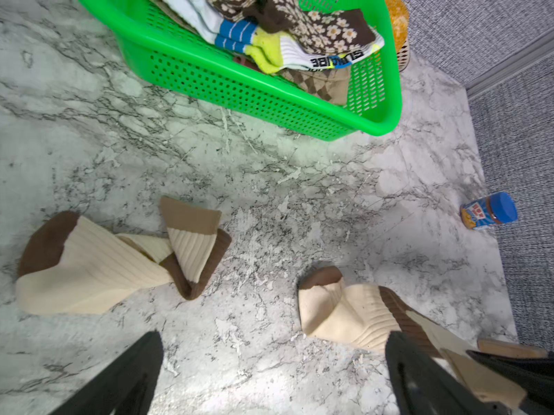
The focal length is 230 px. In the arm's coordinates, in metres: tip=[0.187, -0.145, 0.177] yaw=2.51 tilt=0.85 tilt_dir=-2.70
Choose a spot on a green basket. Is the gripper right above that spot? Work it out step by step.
Green basket: at (148, 40)
Spot straight below the gripper: (193, 302)
Error right in the image ~ -0.063 m
Error up in the image ~ 0.187 m
Image right, in the arm's axes = (cos(yaw), sin(yaw)) = (cos(2.51), sin(2.51)) = (-0.807, 0.590)
Image up, in the arm's axes = (-sin(yaw), cos(yaw)) = (-0.590, -0.807)
Move = error right * image right + error up * image up = -0.063 * (-0.807, 0.590) + 0.187 * (-0.590, -0.807) = (-0.059, -0.188) m
Target = tip + move = (0.187, -0.145) + (-0.059, -0.188) = (0.128, -0.333) m
Distance to move = sqrt((-0.059)**2 + (-0.188)**2) = 0.197 m
Lined up (within 0.02 m)? 0.197 >= 0.02, so no
